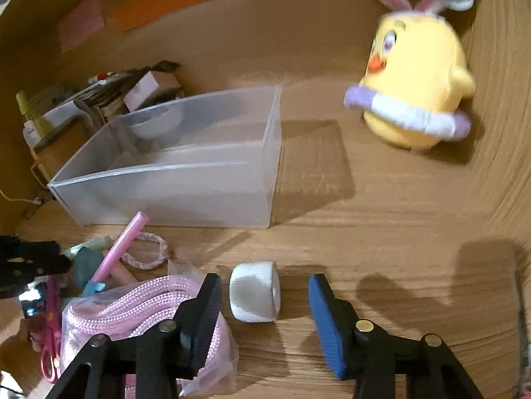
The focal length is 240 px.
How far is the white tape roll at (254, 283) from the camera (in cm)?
14.2
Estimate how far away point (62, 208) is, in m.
0.30
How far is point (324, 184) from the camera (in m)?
0.23
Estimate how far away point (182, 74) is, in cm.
34.0
